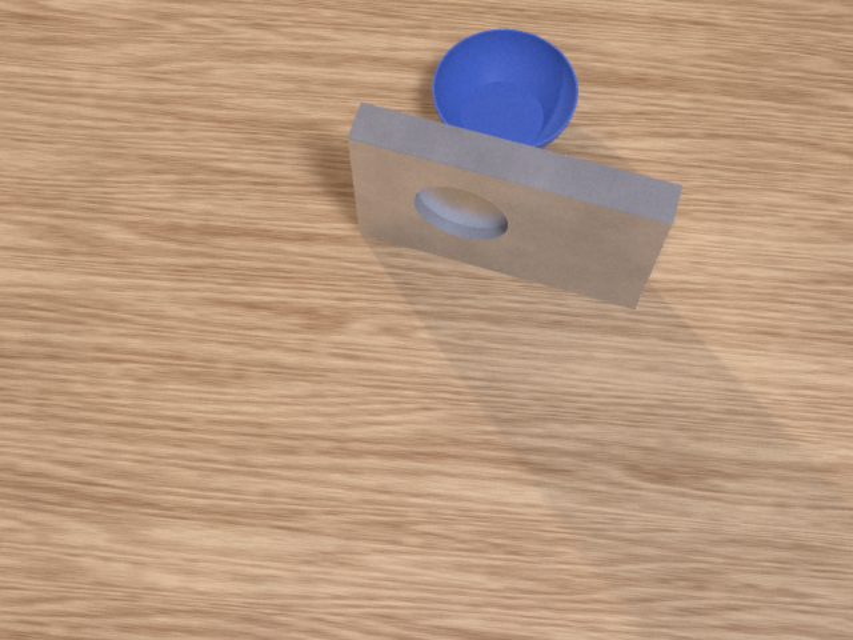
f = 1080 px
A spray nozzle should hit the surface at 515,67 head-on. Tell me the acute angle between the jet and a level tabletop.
41°
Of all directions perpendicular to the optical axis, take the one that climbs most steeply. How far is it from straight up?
67°
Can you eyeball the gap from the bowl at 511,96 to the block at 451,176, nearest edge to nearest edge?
3.2 cm
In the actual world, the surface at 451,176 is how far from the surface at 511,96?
13.6 cm
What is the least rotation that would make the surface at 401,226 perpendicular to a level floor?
0°
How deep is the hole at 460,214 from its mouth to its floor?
0.7 cm
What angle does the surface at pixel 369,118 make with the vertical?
90°
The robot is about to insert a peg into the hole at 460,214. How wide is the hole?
5.0 cm
